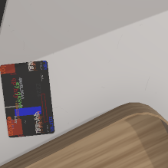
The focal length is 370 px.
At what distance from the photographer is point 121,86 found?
43.1 centimetres

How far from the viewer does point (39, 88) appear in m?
0.421

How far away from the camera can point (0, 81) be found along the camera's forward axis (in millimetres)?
415

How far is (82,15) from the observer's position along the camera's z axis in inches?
16.14

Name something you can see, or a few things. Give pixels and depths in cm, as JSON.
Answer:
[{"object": "card", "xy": [27, 99], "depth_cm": 42.2}]

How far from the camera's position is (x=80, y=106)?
430mm
